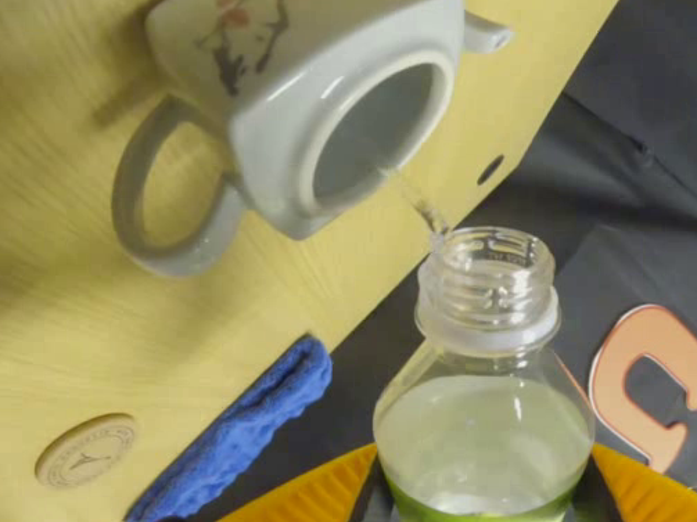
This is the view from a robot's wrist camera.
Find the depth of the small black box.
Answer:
no small black box visible
What's the length of the vector from the surface at (449, 290) to the bottle near (482, 393)?
Answer:
31 mm
